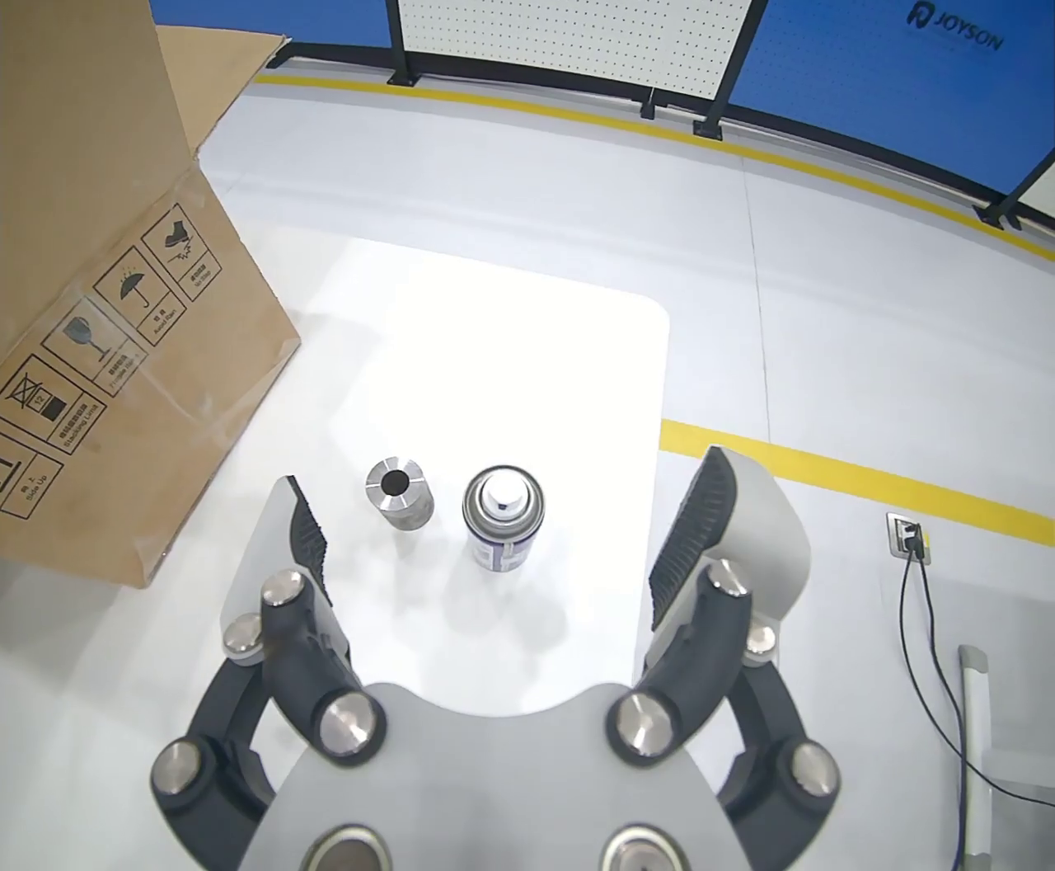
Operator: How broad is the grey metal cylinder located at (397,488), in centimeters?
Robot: About 3.5 cm.
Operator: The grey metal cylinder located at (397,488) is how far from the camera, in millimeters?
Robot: It's roughly 261 mm from the lens.
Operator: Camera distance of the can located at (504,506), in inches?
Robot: 8.4 in from the camera.
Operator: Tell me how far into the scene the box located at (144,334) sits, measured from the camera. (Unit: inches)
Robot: Approximately 8.9 in.
